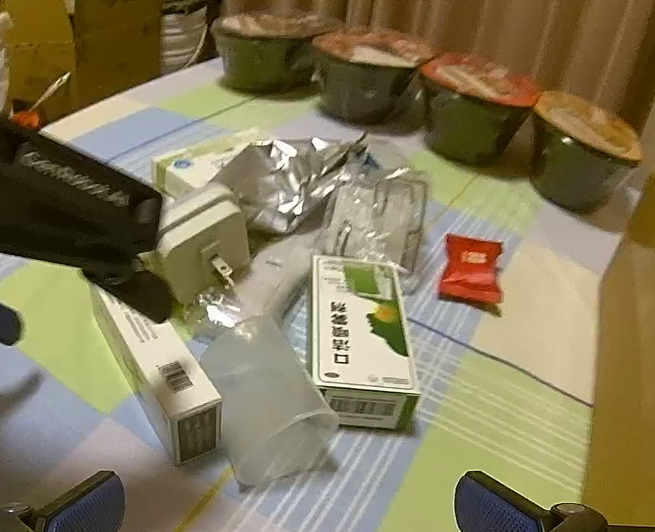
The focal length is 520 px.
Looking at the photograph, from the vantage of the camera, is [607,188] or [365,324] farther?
[607,188]

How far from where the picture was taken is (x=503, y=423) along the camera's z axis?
0.290m

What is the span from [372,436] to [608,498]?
129 millimetres

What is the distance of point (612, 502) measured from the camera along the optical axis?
20.6 cm

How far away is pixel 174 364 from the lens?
0.815ft

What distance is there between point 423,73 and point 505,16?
3.326ft

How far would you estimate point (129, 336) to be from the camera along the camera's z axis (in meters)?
0.257

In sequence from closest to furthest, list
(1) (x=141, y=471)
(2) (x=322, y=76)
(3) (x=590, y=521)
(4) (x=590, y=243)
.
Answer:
(3) (x=590, y=521)
(1) (x=141, y=471)
(4) (x=590, y=243)
(2) (x=322, y=76)

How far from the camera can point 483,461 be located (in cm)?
26.7

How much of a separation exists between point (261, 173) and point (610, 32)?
1275 millimetres

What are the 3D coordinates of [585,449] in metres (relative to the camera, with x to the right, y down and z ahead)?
(0.159, 0.104, 0.282)

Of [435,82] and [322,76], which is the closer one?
[435,82]

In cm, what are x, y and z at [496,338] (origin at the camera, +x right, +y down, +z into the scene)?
(11.6, 4.7, 34.9)

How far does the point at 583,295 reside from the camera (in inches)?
16.19

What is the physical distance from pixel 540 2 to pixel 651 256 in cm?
124.3

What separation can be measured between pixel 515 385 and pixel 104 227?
264 mm

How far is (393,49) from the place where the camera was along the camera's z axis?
603mm

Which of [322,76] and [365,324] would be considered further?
[322,76]

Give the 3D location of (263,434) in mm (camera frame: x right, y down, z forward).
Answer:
(-28, 76, 231)

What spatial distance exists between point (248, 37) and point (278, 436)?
501mm

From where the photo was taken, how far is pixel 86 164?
142 millimetres

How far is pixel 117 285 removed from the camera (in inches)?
7.39

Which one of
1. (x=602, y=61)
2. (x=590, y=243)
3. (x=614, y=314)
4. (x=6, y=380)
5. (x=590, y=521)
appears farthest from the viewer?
(x=602, y=61)
